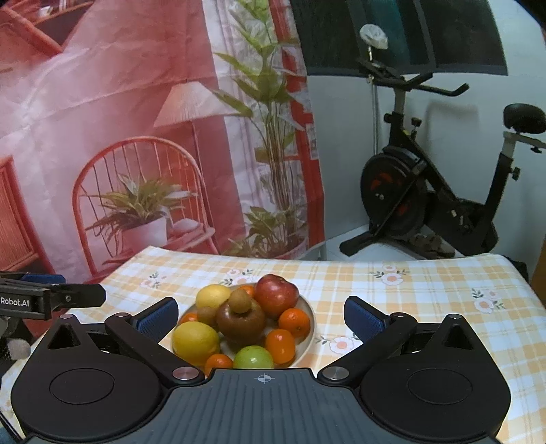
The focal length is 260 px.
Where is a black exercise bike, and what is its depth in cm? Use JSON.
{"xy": [399, 201], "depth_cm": 114.8}
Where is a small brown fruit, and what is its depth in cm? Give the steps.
Location: (239, 299)
Opposite edges: (231, 292), (247, 311)
Size in pixels = √((247 - 231)² + (311 - 292)²) = 25 px
Real size ≈ 2.9 cm
Depth = focal length · real size / size in pixels = 260 · 2.9 / 25 = 30.2 cm
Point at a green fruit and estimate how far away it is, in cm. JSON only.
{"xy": [253, 356], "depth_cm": 25.0}
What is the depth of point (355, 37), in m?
1.261
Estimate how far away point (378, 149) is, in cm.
143.2
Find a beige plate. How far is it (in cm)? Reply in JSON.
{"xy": [226, 346], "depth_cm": 31.9}
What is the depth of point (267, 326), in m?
0.332
